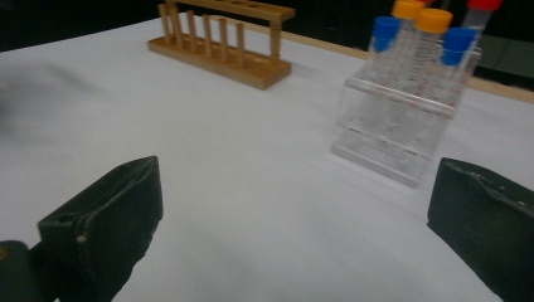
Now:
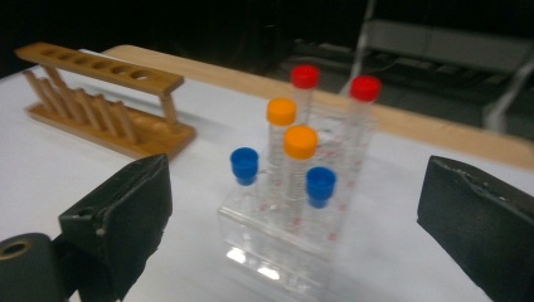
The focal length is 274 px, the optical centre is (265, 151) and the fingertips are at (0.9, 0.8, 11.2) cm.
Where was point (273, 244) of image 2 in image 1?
[392, 110]
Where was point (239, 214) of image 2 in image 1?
[366, 82]
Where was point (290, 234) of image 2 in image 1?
[412, 97]
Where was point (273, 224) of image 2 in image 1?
[396, 90]
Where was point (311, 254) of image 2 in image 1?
[431, 112]
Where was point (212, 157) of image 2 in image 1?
[307, 87]
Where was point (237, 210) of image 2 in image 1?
[364, 80]
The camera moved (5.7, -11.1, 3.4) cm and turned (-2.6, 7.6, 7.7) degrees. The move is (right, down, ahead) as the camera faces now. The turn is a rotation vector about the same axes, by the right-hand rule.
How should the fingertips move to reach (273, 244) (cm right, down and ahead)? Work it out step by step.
In image 1: (392, 110)
Lens distortion: small
With the camera's turn undone = (392, 110) rotated by (2.6, -7.6, -7.7) degrees = (344, 86)
Shift in y = 86 - 244 = -158 px
Pixels from centre = 86 - 151 = -65 px
Depth = (focal length × move down - pixels from centre × move ahead) / shift = (274 × (-11.1) - (-65) × 3.4) / (-158) = (-3041.4 - (-221)) / (-158) = -2820.4 / (-158) = 17.9 cm
Right of the camera = (x - centre x) × depth / focal length = (273 - 265) × 17.9 / 274 = 0.5 cm
Down from the camera = (y - centre y) × depth / focal length = (244 - 151) × 17.9 / 274 = 6.1 cm
Offset = (right, down, depth) - fingertips = (0.5, 6.1, 17.9) - (0.9, 0.8, 11.2) = (-0.4, 5.3, 6.7) cm
Between the fingers? no
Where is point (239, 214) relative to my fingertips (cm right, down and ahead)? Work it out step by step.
In image 1: (366, 82)
Lens distortion: small
With the camera's turn undone = (366, 82) rotated by (2.6, -7.6, -7.7) degrees = (317, 61)
Shift in y = 61 - 214 = -153 px
Pixels from centre = 61 - 151 = -90 px
Depth = (focal length × move down - pixels from centre × move ahead) / shift = (274 × (-11.1) - (-90) × 3.4) / (-153) = (-3041.4 - (-306)) / (-153) = -2735.4 / (-153) = 17.9 cm
Right of the camera = (x - centre x) × depth / focal length = (239 - 265) × 17.9 / 274 = -1.7 cm
Down from the camera = (y - centre y) × depth / focal length = (214 - 151) × 17.9 / 274 = 4.1 cm
Offset = (right, down, depth) - fingertips = (-1.7, 4.1, 17.9) - (0.9, 0.8, 11.2) = (-2.6, 3.3, 6.7) cm
Between the fingers? no
